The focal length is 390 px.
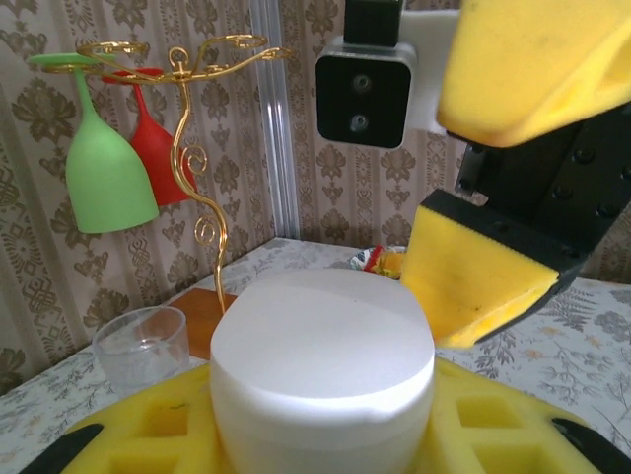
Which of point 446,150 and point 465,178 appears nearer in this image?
point 465,178

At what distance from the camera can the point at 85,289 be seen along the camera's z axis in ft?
1.68

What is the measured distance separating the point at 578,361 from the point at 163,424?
1.537ft

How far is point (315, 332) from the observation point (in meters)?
0.07

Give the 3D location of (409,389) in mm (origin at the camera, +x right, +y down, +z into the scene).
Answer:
(13, 22, 56)

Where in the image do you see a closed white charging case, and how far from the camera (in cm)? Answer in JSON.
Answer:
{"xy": [322, 355], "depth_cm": 6.0}

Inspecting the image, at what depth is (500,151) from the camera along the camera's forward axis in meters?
0.15

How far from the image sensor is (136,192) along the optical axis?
1.328 feet

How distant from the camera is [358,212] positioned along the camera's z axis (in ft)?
2.62

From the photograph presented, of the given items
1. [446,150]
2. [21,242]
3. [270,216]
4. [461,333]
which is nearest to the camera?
[461,333]

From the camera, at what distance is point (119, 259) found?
0.55 m

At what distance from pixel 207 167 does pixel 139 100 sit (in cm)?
19.8

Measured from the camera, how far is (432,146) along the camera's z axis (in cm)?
67.8

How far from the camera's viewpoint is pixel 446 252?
0.466 ft

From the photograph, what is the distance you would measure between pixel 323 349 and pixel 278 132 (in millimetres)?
787

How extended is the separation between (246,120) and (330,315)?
741 mm

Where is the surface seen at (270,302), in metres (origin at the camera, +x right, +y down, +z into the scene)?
(-0.010, 0.013, 0.076)

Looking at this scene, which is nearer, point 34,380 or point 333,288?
point 333,288
